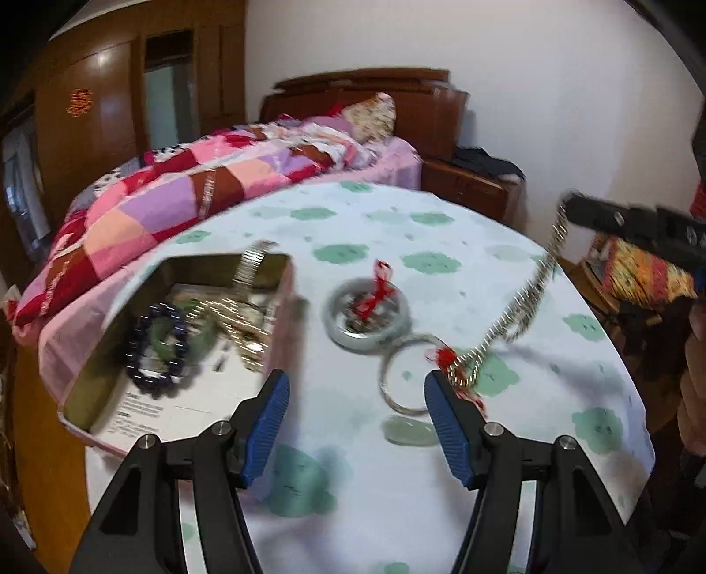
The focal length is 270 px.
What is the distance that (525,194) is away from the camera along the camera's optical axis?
136.1cm

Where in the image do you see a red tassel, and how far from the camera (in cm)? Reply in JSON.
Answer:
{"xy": [441, 355], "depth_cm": 20.3}

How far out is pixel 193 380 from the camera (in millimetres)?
177

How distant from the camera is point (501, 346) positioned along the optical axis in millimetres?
217

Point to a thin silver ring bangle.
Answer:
[403,375]

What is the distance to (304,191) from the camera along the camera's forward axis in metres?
0.464

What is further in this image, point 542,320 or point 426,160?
point 426,160

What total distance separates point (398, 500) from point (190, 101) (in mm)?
3535

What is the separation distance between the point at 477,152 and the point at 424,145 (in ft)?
1.128

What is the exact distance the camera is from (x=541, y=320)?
234 mm

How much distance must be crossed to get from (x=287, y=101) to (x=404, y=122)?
1307 millimetres

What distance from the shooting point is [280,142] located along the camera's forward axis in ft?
3.667

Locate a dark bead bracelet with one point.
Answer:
(157, 349)

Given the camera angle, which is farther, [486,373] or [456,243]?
[456,243]

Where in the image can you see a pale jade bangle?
(366, 316)

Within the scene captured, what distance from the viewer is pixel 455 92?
1.155 m

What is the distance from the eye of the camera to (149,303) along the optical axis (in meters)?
0.212

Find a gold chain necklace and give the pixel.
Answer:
[521,304]

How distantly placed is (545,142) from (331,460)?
1812 mm

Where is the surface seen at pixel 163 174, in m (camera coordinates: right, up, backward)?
(-0.741, 0.503, -0.764)

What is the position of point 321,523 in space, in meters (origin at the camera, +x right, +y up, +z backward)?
(-0.019, -0.121, -0.113)
